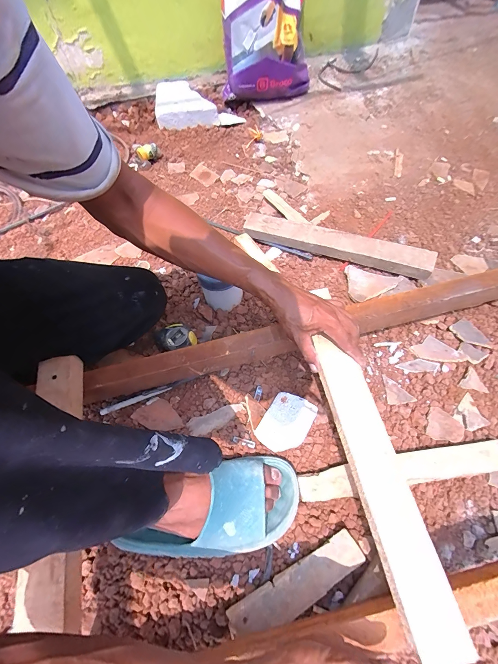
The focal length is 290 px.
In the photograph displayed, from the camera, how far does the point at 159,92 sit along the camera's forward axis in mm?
1131

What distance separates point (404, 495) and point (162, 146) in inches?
48.95

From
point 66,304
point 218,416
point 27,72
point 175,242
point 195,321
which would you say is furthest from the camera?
point 195,321

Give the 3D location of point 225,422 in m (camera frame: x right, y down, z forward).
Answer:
(-0.044, 0.169, 0.539)

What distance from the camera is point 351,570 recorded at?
0.410 m

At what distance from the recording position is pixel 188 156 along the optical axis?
3.386 ft

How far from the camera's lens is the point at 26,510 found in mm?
169

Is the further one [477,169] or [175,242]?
[477,169]

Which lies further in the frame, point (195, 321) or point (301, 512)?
point (195, 321)

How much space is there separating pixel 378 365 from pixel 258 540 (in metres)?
0.383

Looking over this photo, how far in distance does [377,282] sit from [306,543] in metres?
0.533

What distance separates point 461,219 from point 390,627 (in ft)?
2.798

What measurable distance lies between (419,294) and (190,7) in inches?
53.70

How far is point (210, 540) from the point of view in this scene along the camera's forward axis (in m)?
0.405

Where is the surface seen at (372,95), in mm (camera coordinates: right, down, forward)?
(464, -887, 1089)

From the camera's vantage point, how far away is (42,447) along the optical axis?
165 mm

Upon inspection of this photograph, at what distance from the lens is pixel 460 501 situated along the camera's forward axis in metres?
0.461

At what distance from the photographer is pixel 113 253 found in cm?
80.0

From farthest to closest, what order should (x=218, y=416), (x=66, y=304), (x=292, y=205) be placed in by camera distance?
1. (x=292, y=205)
2. (x=218, y=416)
3. (x=66, y=304)

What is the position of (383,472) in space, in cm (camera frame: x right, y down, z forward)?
(16.8, 17.7, 36.5)

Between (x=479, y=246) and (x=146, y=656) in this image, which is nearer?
(x=146, y=656)

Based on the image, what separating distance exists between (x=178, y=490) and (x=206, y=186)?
874 millimetres

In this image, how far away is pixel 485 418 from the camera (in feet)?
1.714
